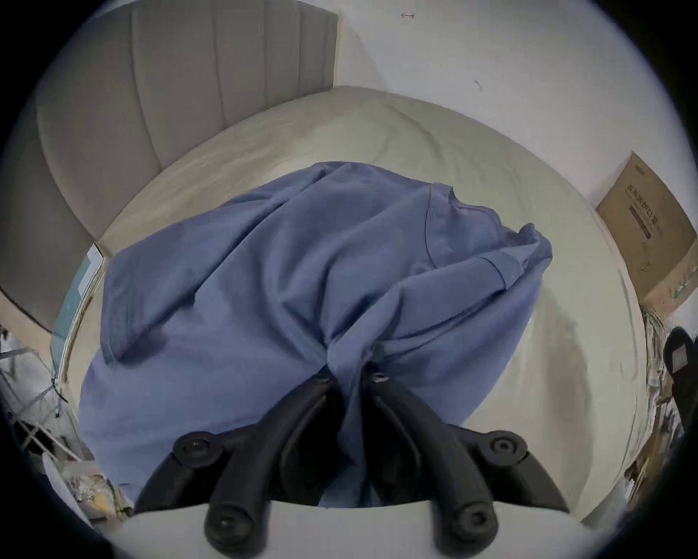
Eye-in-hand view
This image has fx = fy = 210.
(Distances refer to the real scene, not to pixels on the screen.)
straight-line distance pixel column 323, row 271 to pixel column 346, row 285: 1.5 cm
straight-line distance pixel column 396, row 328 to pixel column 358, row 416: 4.6 cm
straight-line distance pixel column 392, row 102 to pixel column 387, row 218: 60.5 cm
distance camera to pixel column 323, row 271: 11.0 cm
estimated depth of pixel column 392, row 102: 46.5 cm
